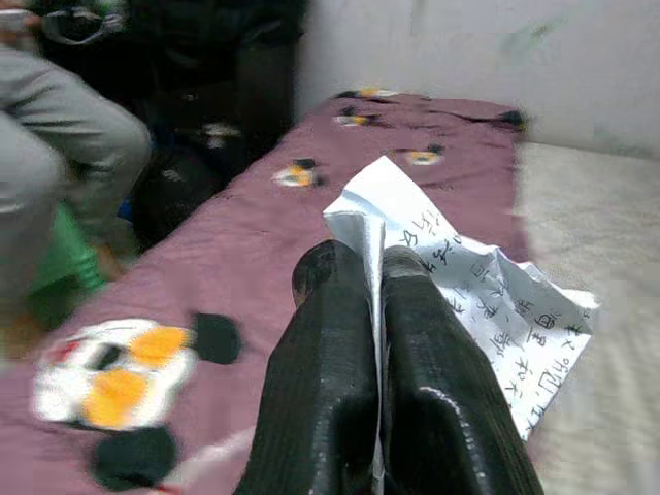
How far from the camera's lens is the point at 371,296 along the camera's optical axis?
7.5 centimetres

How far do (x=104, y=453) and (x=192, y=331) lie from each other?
0.175 meters

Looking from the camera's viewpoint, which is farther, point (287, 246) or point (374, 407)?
point (287, 246)

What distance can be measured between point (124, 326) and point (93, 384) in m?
0.094

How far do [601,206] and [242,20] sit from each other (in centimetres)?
94.9

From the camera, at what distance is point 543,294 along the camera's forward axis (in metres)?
0.110

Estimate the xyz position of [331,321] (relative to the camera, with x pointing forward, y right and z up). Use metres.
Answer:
(0.064, 0.000, -0.012)

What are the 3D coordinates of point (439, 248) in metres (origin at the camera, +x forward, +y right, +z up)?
(0.110, 0.029, -0.001)

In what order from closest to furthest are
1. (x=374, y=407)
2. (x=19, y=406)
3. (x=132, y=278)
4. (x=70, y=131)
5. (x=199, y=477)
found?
(x=374, y=407) < (x=199, y=477) < (x=19, y=406) < (x=132, y=278) < (x=70, y=131)

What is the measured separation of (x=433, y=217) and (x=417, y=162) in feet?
3.145

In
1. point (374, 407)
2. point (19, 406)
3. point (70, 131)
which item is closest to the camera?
point (374, 407)

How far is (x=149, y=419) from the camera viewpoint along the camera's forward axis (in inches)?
17.55

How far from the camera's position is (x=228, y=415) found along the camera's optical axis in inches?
17.67

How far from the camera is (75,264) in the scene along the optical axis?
43.92 inches

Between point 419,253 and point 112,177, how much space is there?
3.545 ft

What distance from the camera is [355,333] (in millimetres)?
63

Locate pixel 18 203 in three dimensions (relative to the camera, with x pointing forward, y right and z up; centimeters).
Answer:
(77.8, -57.0, 7.3)

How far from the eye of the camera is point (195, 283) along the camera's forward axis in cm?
64.2

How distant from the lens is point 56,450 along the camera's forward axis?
1.352 feet

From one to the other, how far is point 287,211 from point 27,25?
0.721m

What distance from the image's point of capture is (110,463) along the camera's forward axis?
0.402 metres

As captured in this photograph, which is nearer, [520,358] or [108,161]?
[520,358]

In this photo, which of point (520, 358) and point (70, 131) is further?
point (70, 131)
